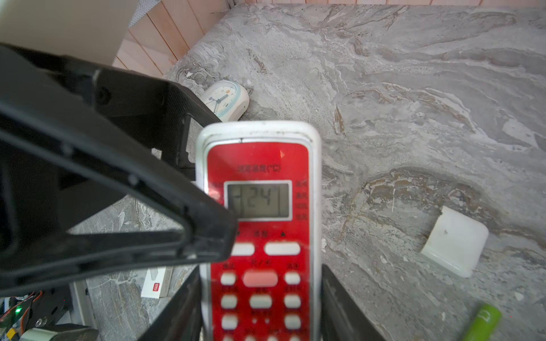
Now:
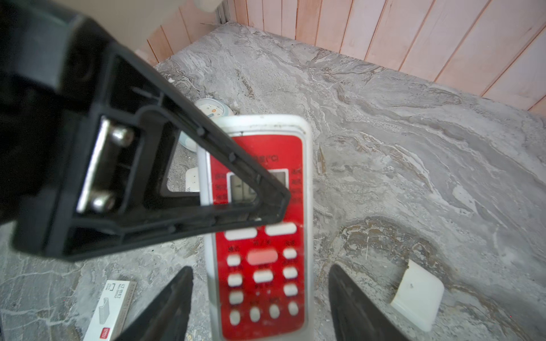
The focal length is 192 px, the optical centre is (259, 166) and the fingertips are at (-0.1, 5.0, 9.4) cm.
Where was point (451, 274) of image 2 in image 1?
[499, 218]
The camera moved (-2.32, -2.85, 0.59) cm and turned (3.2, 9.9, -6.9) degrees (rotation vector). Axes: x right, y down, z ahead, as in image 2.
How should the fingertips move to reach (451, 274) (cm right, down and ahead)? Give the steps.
Same point in image 1: (499, 218)
Lens distortion: small, but non-square pixels can throw off triangulation
Estimated depth: about 20.9 cm
Right of the camera: about 21.0 cm
Down from the camera: about 11.1 cm
From the fingertips = (right, down, depth) - fingertips = (21.0, 11.1, 20.9) - (-0.1, 5.0, 9.4) = (21.1, 6.1, 11.5) cm
Between the fingers? no
